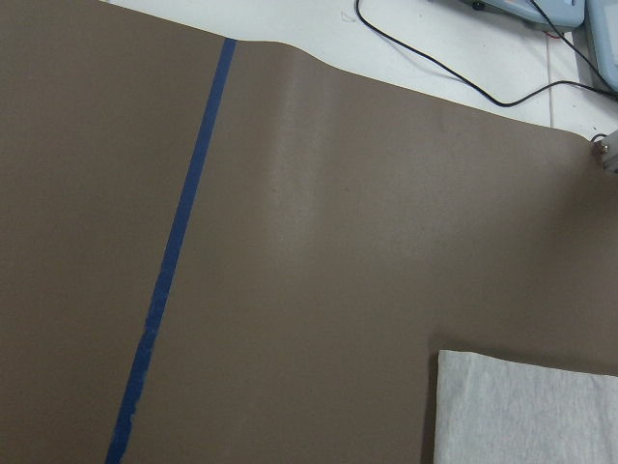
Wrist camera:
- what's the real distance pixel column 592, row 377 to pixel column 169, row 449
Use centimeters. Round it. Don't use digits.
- thirty-three centimetres
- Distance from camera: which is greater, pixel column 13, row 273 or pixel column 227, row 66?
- pixel column 227, row 66
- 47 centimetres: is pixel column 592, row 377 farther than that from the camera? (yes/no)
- no
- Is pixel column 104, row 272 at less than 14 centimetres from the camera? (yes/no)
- no
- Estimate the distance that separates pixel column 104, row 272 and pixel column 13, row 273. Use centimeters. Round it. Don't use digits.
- six centimetres
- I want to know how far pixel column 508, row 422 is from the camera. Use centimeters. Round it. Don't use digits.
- thirty-three centimetres
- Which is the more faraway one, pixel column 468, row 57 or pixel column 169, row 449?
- pixel column 468, row 57
